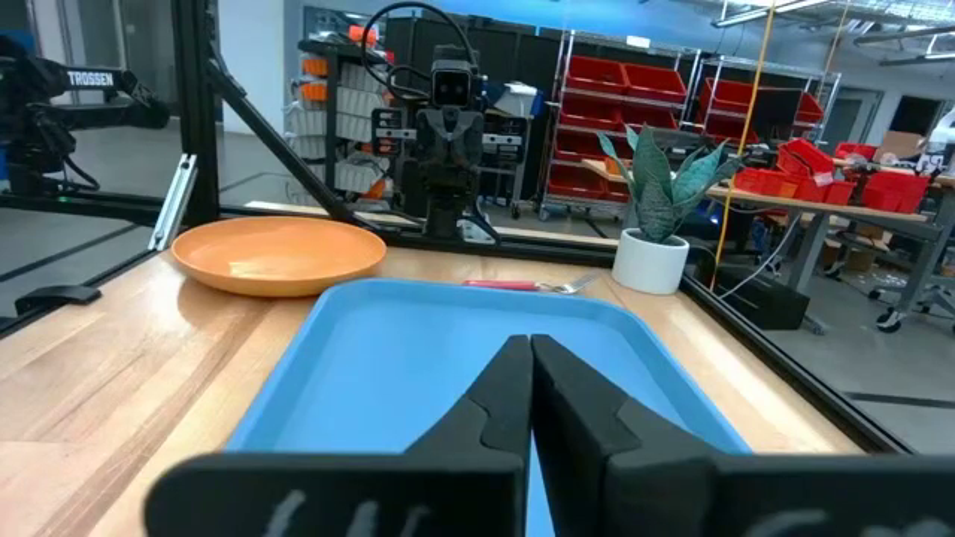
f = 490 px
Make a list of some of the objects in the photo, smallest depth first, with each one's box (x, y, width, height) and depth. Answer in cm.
1. wooden desk: [0, 249, 858, 288]; 33.0 cm
2. blue tray: [225, 279, 524, 258]; 41.6 cm
3. orange plate: [172, 216, 214, 81]; 61.5 cm
4. potted plant: [597, 125, 143, 169]; 65.1 cm
5. red storage bin: [824, 180, 31, 26]; 235.6 cm
6. red storage bin: [862, 172, 68, 41]; 236.1 cm
7. red storage bin: [777, 139, 57, 39]; 238.7 cm
8. red storage bin: [862, 186, 39, 26]; 240.4 cm
9. red storage bin: [834, 142, 43, 19]; 316.0 cm
10. red storage bin: [566, 55, 61, 39]; 355.5 cm
11. red storage bin: [622, 64, 64, 39]; 356.1 cm
12. red storage bin: [701, 78, 123, 46]; 359.1 cm
13. red storage bin: [560, 95, 64, 36]; 362.6 cm
14. red storage bin: [621, 106, 56, 27]; 363.9 cm
15. red storage bin: [697, 112, 61, 31]; 365.4 cm
16. red storage bin: [555, 131, 49, 32]; 373.8 cm
17. red storage bin: [548, 163, 59, 35]; 407.7 cm
18. metal shelving rack: [680, 55, 162, 87]; 452.4 cm

